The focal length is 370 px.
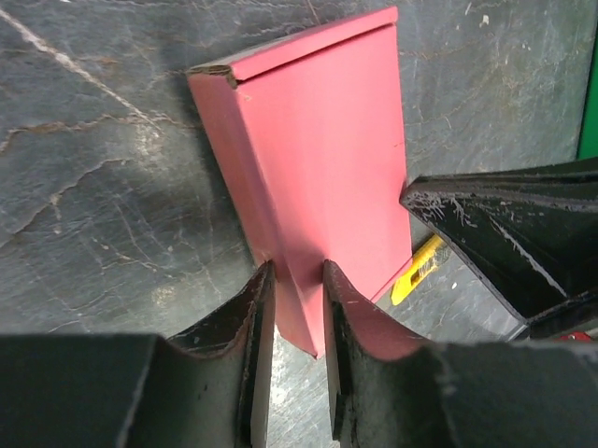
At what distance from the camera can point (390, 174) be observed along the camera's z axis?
0.547 feet

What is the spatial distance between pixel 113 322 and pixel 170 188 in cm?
5.3

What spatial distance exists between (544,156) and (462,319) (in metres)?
0.184

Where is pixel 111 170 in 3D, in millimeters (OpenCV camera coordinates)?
(-61, -17, 116)

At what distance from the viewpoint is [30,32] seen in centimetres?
9.3

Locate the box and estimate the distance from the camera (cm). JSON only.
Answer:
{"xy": [318, 159], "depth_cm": 13.2}

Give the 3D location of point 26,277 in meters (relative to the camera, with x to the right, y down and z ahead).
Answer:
(-0.084, 0.016, 0.110)

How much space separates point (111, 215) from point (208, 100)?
0.162ft

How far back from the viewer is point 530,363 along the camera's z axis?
3.3cm

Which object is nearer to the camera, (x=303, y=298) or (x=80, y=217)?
(x=80, y=217)

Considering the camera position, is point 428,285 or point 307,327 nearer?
point 307,327

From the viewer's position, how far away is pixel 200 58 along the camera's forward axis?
122 millimetres

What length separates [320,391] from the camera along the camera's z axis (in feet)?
0.761

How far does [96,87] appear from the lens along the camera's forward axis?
106 millimetres

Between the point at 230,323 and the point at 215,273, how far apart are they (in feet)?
0.230

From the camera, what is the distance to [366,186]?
15.7 centimetres

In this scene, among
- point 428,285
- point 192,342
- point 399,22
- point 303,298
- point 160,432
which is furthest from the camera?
point 428,285

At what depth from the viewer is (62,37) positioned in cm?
9.8
